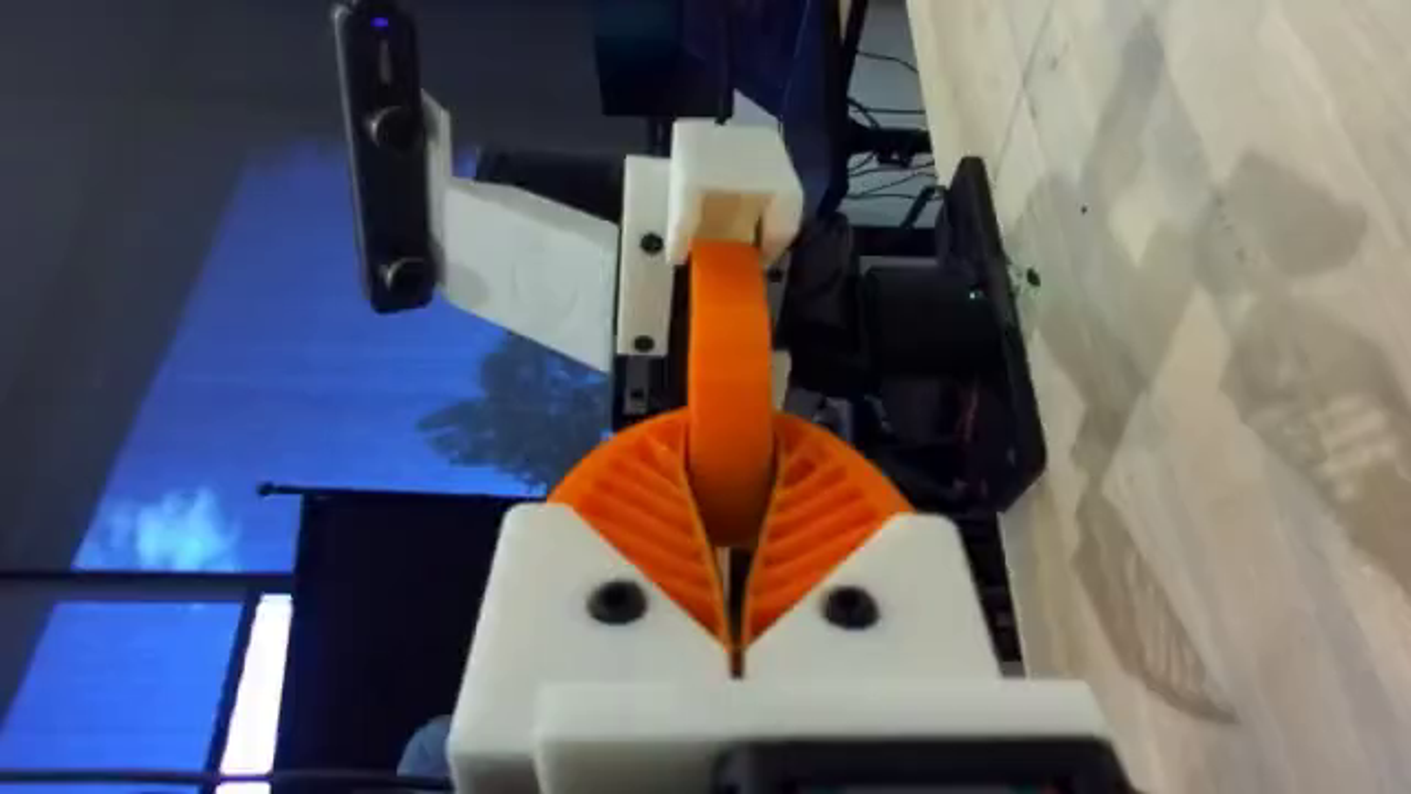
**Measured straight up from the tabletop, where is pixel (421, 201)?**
Around 11.0 inches.

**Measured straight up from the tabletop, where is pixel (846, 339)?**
Around 3.5 inches.

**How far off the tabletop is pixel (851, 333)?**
Around 3.4 inches.

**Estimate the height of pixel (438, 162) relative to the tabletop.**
Around 10.7 inches.

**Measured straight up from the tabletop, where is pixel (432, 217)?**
Around 10.9 inches.

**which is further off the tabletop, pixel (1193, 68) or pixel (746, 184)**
Pixel (746, 184).

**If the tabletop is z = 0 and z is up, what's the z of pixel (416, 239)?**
Around 11.1 inches.

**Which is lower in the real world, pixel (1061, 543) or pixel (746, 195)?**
Pixel (1061, 543).

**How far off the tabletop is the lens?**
Around 6.6 inches.

